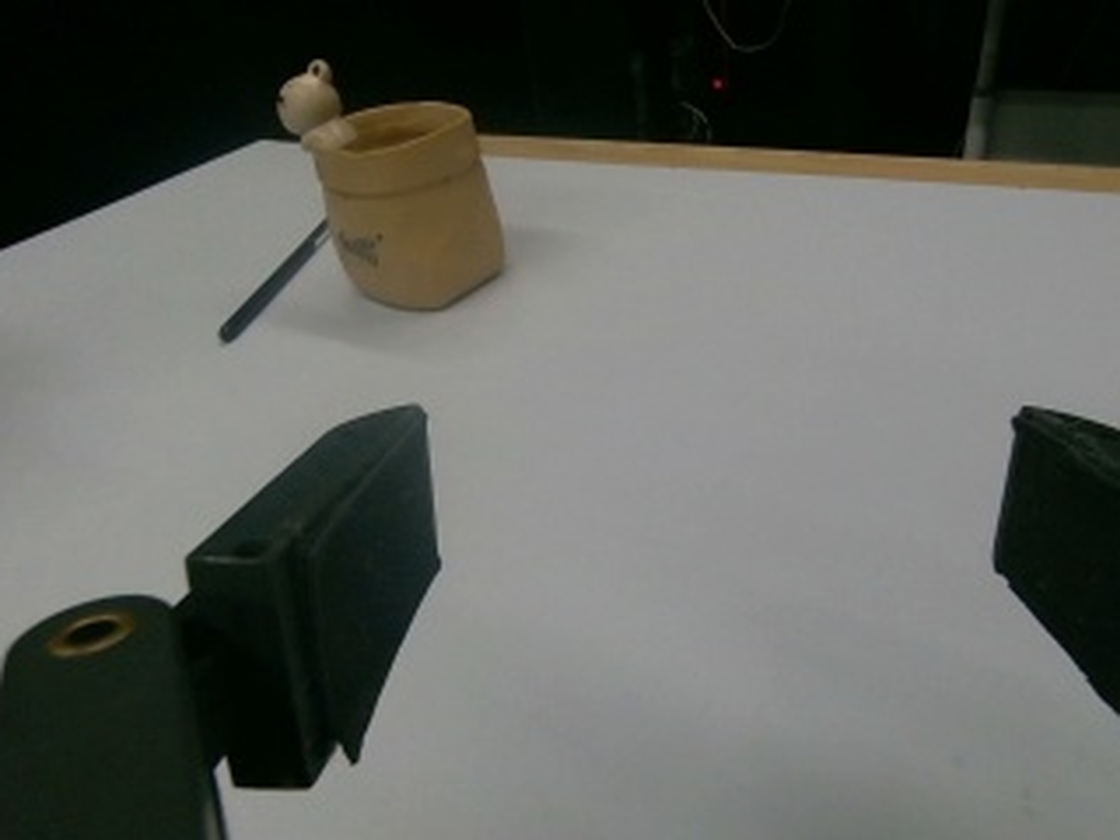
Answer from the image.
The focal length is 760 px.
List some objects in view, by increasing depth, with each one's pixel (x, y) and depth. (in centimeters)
- tan wooden cup: [414, 222], 33.0 cm
- dark pen: [316, 239], 44.2 cm

